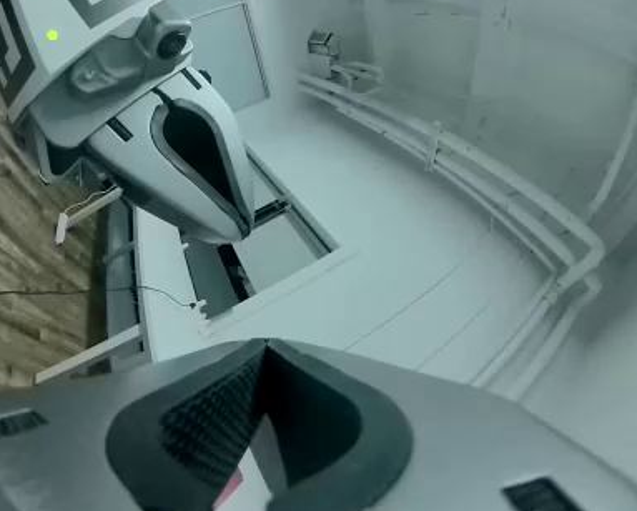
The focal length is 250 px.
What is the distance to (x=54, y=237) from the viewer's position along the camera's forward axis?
42.46 inches

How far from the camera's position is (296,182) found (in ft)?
6.723

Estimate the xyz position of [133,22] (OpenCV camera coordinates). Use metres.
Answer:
(-0.083, -0.108, 0.065)

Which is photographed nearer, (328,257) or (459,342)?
(459,342)

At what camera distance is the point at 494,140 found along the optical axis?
1.857m

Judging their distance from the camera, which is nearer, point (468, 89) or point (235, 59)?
point (468, 89)

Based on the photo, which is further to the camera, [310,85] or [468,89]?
[310,85]

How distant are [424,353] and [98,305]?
80.96 inches

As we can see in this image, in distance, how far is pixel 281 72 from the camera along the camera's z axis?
2.477m

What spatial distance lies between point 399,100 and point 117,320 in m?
3.152

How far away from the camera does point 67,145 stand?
0.228 feet

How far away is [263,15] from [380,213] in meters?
2.446

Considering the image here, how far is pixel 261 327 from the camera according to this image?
1.408 m

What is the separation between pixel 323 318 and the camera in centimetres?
143.6

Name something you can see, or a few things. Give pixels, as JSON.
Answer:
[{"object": "wall pipes", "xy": [531, 203]}]

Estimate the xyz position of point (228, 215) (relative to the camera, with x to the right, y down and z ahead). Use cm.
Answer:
(-5.4, -2.4, 14.4)

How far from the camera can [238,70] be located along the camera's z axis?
220.5cm

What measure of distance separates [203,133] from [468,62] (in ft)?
8.507
